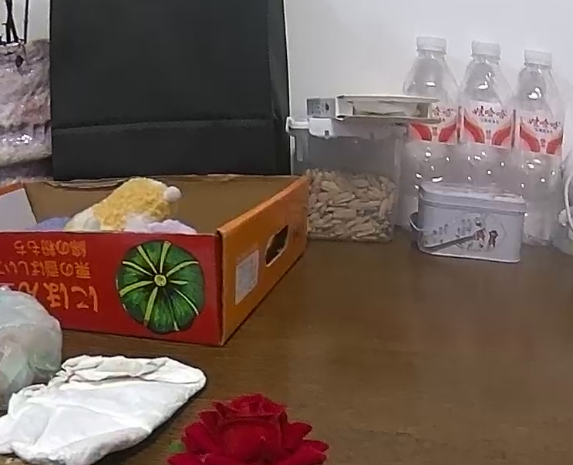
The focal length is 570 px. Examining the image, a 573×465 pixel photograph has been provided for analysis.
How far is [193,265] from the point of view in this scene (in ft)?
1.054

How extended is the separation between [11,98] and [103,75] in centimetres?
11.2

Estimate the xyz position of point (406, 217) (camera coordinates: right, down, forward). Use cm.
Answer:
(12.8, -2.0, 61.6)

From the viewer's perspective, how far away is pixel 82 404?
0.237 metres

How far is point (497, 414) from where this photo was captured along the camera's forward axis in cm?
26.5

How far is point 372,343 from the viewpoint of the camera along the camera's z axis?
1.121 feet

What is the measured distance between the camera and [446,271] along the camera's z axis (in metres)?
0.493

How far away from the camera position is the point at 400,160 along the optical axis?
0.563 metres

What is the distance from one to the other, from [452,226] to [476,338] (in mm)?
193

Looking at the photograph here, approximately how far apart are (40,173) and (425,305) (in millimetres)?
460

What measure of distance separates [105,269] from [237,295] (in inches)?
3.23

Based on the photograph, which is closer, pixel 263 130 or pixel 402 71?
pixel 263 130

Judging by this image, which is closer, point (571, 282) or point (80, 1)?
point (571, 282)

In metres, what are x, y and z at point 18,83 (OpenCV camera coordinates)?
(-0.290, -0.185, 0.586)

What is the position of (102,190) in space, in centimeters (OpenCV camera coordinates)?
(-18.8, -4.9, 57.7)

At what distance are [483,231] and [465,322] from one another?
7.03 inches

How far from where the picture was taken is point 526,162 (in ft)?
1.939

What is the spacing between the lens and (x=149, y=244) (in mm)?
325

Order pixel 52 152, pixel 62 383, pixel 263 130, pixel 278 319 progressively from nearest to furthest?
pixel 62 383 < pixel 278 319 < pixel 263 130 < pixel 52 152

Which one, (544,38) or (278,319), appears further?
(544,38)

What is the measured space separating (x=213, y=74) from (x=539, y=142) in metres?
0.345

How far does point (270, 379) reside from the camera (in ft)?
0.970

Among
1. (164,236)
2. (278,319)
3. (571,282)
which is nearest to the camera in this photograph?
(164,236)
